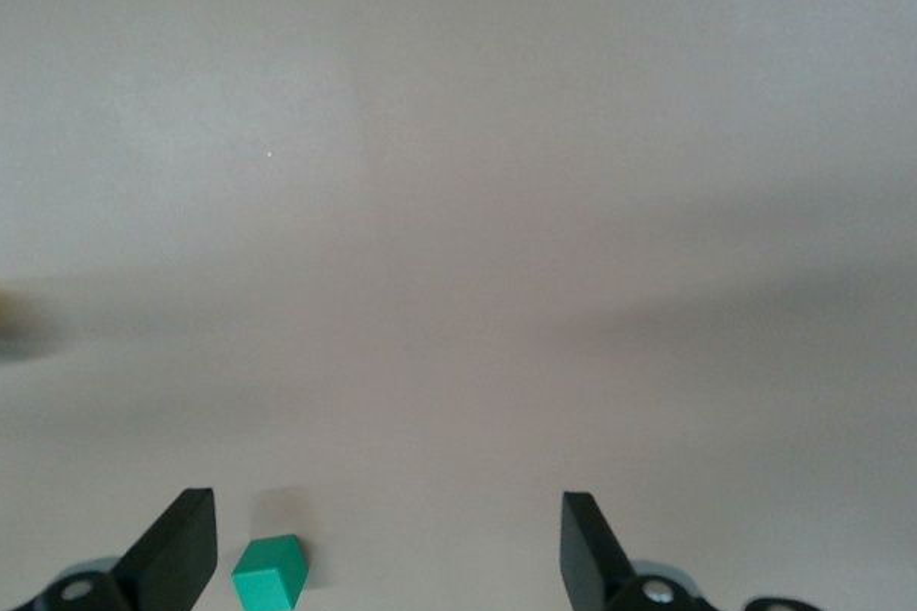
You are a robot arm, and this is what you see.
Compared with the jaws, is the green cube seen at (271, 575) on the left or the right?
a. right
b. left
b. left
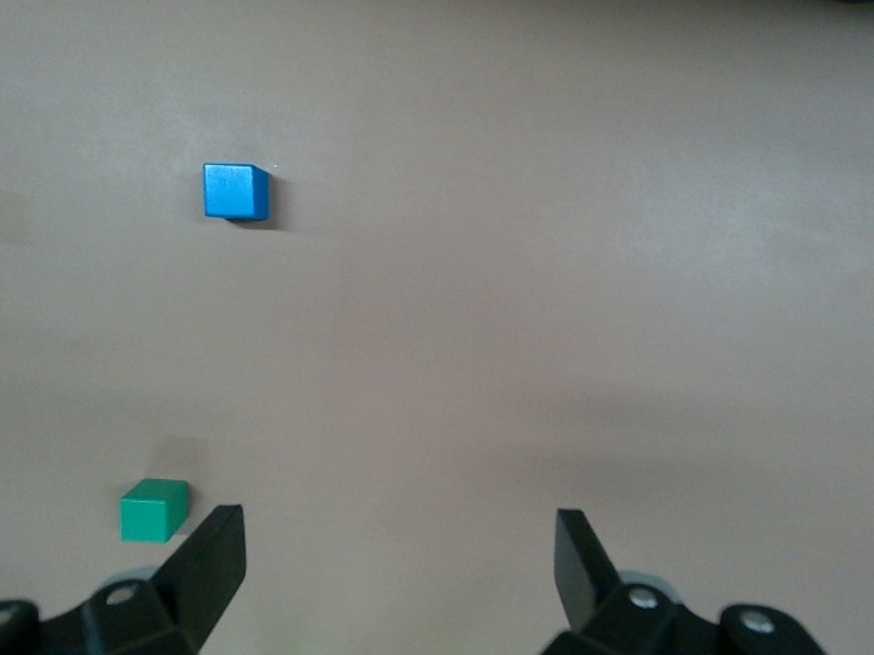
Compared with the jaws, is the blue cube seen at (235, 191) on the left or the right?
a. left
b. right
a. left
